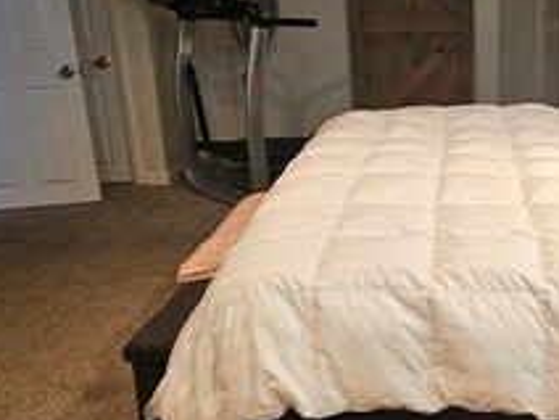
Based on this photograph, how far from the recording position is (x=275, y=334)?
159 cm

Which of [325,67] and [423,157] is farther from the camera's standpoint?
[325,67]

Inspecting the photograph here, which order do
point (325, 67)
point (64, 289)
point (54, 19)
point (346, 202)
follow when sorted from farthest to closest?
point (325, 67) > point (54, 19) > point (64, 289) > point (346, 202)

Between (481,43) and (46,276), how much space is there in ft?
10.5

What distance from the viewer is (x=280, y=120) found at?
18.4 ft

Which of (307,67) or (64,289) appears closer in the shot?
(64,289)

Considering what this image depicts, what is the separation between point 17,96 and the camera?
4.54m

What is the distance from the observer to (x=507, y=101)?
5449mm

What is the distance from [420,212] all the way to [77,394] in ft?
4.72

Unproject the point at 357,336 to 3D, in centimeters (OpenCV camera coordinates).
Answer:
(18, 27, 155)

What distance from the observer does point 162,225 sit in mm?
4185

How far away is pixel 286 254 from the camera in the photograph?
1.70m

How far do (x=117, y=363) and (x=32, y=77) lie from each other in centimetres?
226

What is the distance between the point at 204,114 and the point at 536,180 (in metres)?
3.34

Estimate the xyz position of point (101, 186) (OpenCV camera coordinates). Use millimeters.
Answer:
(-1047, -169, 4966)

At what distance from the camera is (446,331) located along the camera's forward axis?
58.9 inches

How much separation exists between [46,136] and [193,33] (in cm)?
111

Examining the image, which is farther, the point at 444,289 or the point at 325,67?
the point at 325,67

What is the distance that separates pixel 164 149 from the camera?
4.89 m

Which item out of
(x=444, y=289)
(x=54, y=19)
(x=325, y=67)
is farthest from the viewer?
(x=325, y=67)

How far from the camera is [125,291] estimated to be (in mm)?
3421

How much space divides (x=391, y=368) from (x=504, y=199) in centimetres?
62

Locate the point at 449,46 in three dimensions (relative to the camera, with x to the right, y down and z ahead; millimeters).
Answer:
(1300, -1263, 5190)
